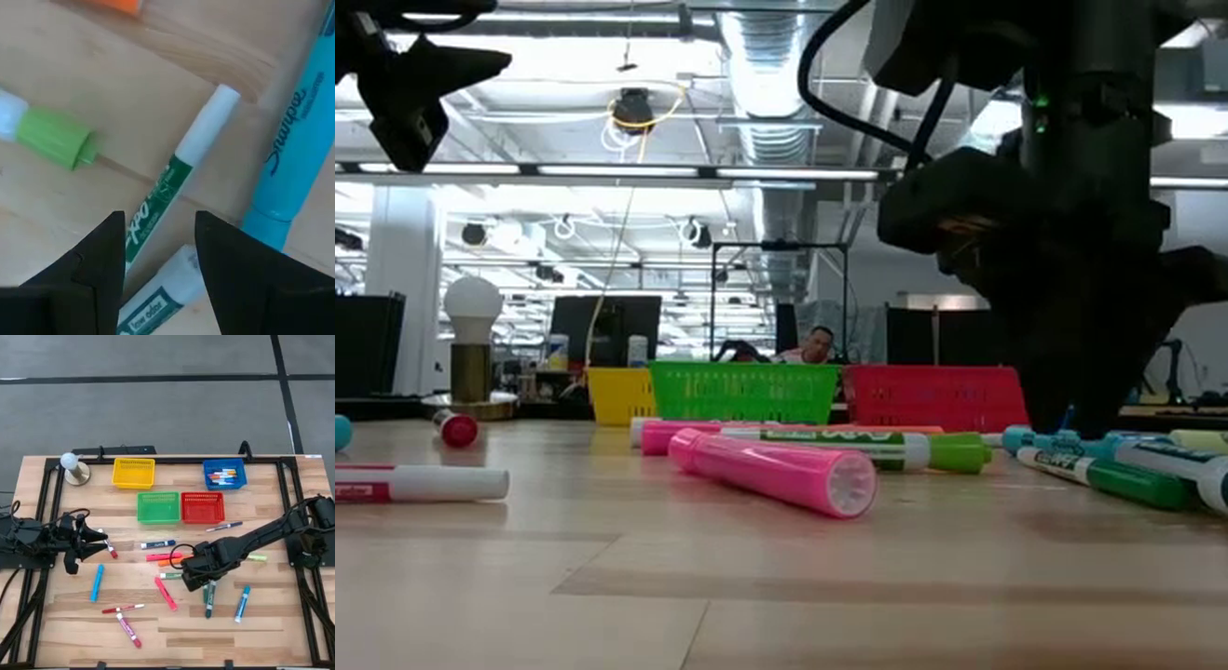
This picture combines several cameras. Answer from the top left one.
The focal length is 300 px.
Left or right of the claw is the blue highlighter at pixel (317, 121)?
right

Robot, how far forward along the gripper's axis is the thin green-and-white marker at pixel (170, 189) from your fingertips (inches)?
0.4 in

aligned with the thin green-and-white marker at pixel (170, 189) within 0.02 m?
yes

